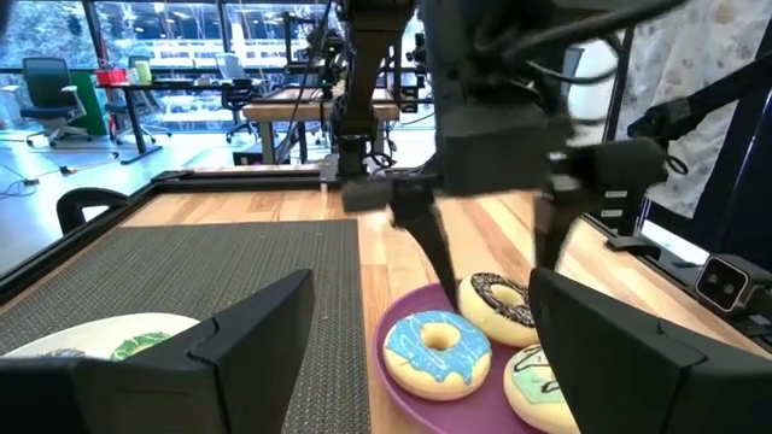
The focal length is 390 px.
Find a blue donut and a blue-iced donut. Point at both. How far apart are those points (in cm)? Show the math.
Blue donut: pixel (456, 359), depth ~ 28.1 cm
Blue-iced donut: pixel (436, 344), depth ~ 30.4 cm
Gap in the image plane ~ 1.3 cm
Depth gap = 30.4 - 28.1 = 2.3 cm
Straight-line distance = sqrt(gap in the image plane**2 + depth gap**2) = sqrt(1.3**2 + 2.3**2) = 2.6 cm
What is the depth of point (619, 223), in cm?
81.8
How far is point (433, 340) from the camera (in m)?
0.304
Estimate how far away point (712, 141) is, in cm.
238.7
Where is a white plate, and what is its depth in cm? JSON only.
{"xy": [94, 338], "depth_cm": 32.5}
